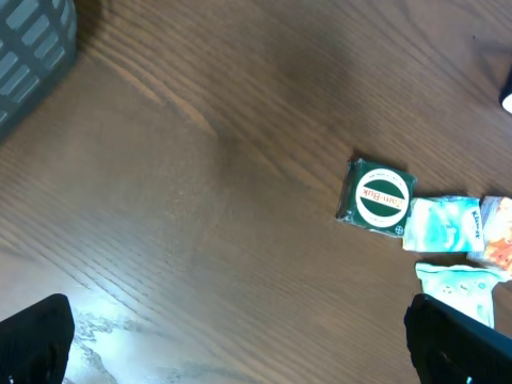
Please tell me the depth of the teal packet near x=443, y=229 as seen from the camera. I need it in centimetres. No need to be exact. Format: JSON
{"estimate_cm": 33}
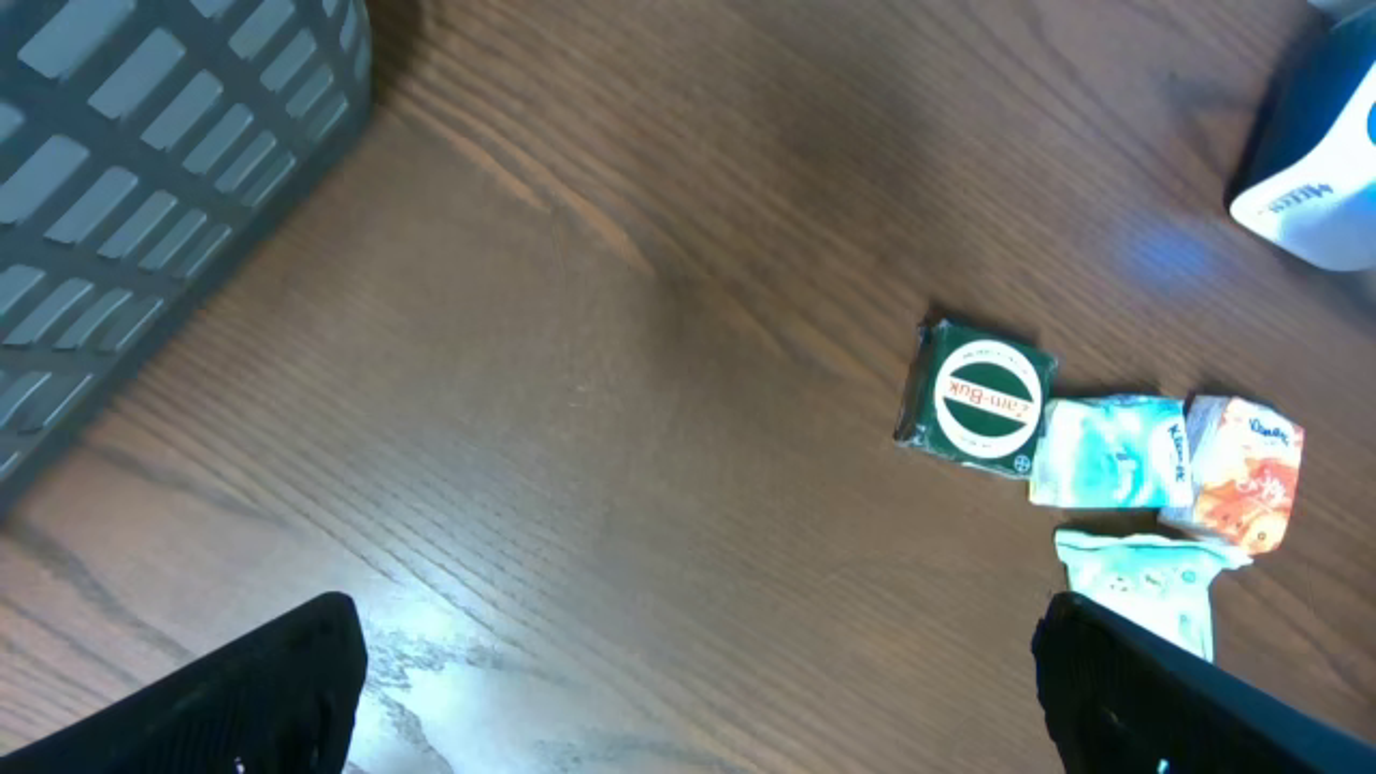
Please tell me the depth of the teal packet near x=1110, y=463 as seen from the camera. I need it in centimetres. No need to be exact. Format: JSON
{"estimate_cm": 33}
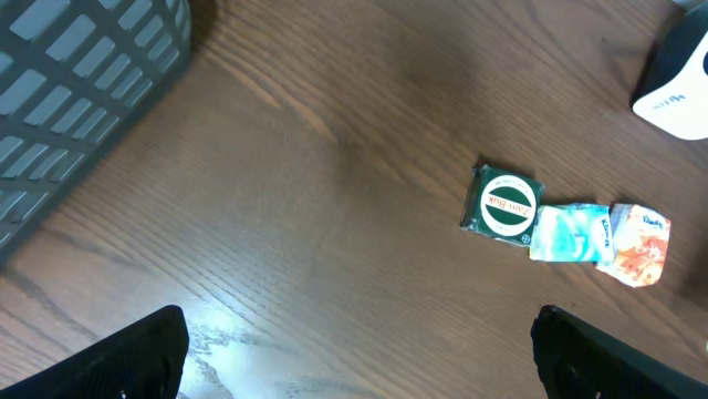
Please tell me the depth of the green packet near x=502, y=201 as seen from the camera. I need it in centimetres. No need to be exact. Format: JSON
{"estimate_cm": 33}
